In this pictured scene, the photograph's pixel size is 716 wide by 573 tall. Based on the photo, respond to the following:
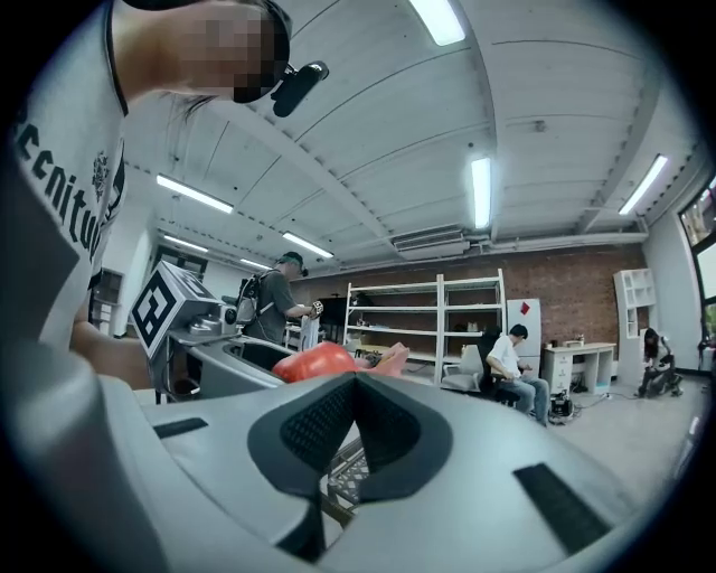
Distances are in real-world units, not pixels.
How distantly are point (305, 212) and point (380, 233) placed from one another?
1231 millimetres

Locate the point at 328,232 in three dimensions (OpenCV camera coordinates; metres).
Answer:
(-0.550, -0.977, 2.995)

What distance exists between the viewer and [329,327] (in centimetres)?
399.9

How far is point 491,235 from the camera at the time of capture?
2.23m

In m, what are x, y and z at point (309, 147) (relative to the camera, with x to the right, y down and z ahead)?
(-0.480, -1.356, 1.352)

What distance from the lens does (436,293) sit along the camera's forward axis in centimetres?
292.6

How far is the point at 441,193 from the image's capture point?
1.81m

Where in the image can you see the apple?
(314, 364)

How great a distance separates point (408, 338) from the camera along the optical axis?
299.0cm

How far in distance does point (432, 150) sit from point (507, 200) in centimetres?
131.5

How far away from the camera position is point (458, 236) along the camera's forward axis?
2.33m

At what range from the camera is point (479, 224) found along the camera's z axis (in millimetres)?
1804

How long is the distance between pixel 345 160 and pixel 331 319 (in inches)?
126.83

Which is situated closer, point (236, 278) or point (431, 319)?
point (431, 319)

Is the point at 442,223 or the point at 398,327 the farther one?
the point at 398,327

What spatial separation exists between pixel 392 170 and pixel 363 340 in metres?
2.67

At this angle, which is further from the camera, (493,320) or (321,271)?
(321,271)

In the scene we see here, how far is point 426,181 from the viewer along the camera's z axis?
66.27 inches
